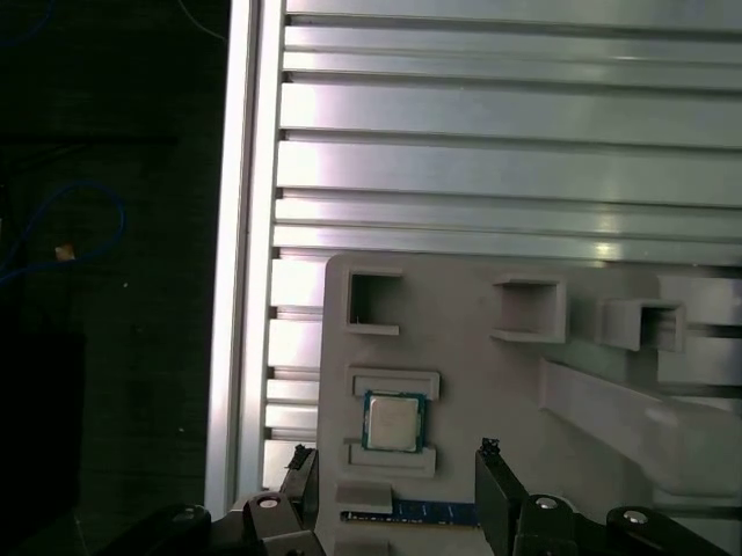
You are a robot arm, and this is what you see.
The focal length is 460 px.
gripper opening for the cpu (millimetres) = 38
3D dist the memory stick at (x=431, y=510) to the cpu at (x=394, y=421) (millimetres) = 60
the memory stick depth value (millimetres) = 282
